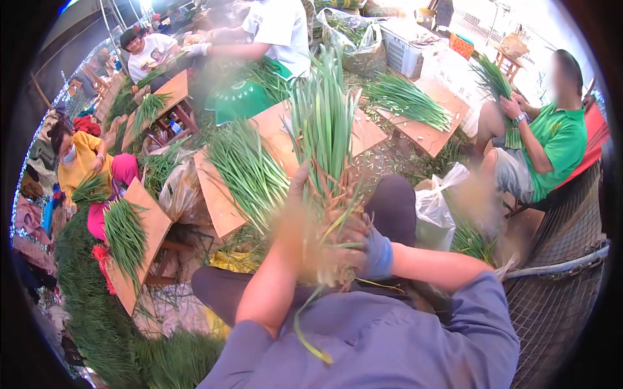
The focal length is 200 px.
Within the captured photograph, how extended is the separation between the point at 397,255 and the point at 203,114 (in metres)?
1.557

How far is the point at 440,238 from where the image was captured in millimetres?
589

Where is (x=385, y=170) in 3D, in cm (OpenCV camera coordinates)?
(40.9, -10.2, 105.5)

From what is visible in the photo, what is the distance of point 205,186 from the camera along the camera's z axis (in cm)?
66.5

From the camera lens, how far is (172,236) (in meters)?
0.994

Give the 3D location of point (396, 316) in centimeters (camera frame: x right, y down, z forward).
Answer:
(14.2, 21.4, 26.3)

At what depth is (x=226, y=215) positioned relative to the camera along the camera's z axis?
61.7 centimetres

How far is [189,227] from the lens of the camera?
39.51 inches

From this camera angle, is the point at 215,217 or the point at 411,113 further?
the point at 411,113

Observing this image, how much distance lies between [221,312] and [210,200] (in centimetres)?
39.0

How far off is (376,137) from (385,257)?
1.566 ft

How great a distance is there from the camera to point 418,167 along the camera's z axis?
1015 millimetres

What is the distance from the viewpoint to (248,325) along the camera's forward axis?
273 millimetres

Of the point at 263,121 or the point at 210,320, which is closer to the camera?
the point at 263,121

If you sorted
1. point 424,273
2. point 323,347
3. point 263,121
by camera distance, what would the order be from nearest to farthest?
point 323,347 < point 424,273 < point 263,121

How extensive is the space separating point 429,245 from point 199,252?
1.140 m

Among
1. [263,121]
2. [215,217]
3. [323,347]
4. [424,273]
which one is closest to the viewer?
[323,347]

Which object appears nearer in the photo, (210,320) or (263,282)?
(263,282)

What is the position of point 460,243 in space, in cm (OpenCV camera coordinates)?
(58.3, 21.2, 59.8)

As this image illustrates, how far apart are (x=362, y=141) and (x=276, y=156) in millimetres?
297

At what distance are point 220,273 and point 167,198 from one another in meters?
0.464

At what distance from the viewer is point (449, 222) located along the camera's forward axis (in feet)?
1.623

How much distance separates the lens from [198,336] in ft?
2.488
